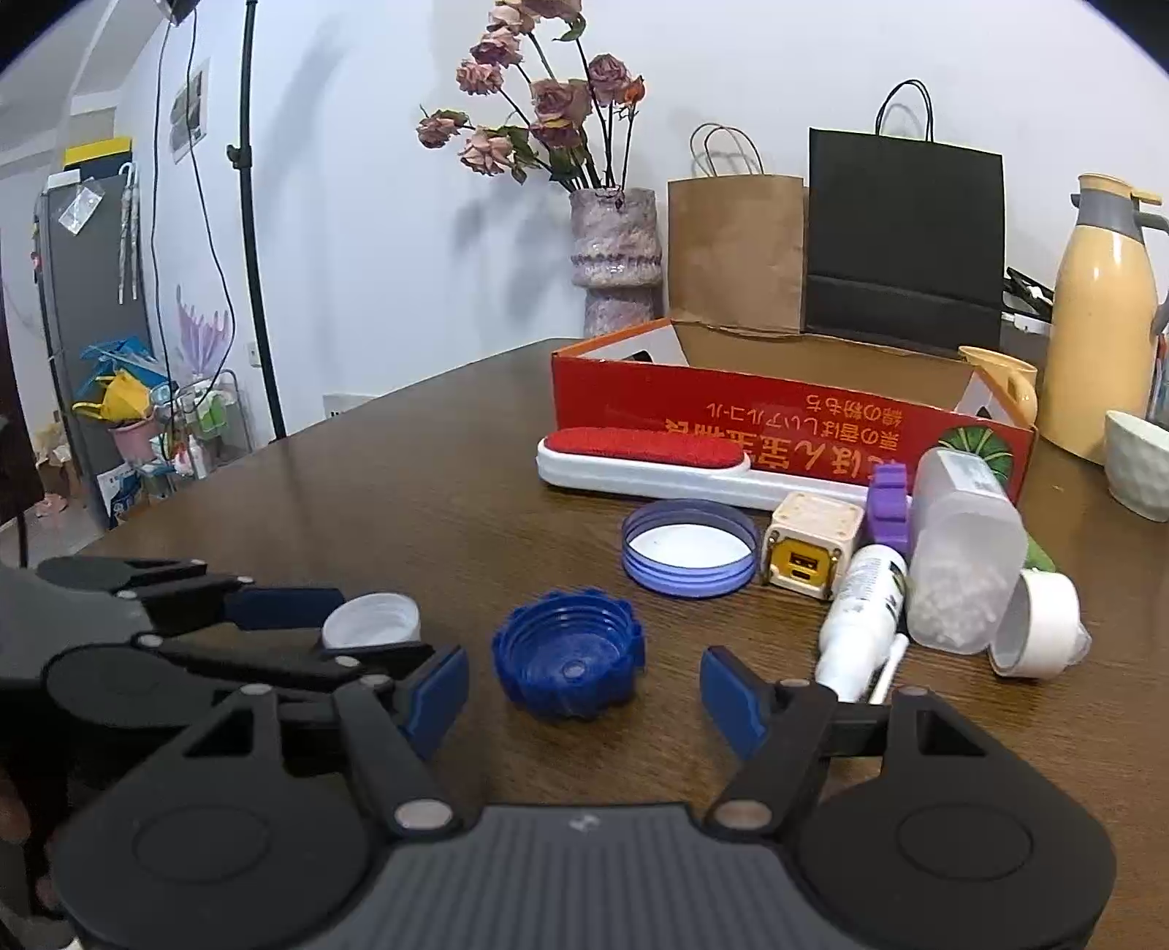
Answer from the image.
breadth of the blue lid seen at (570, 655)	2.0 in
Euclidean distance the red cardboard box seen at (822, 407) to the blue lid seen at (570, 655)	8.5 in
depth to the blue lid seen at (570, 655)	7.0 in
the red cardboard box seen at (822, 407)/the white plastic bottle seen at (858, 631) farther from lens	the red cardboard box
